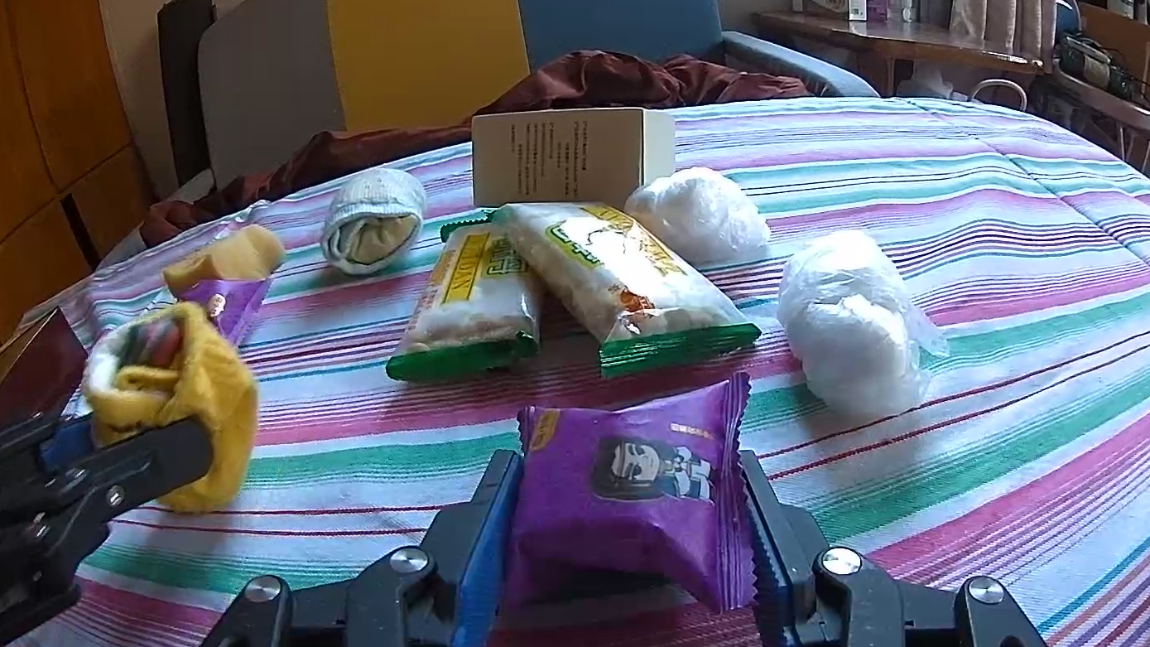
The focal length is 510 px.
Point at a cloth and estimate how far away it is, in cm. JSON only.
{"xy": [377, 210], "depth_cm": 22.7}
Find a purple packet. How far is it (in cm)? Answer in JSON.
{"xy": [640, 487], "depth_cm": 9.1}
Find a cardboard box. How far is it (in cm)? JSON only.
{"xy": [571, 154], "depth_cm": 23.0}
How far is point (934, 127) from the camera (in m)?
0.360
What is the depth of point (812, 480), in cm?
12.5
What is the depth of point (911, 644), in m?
0.062
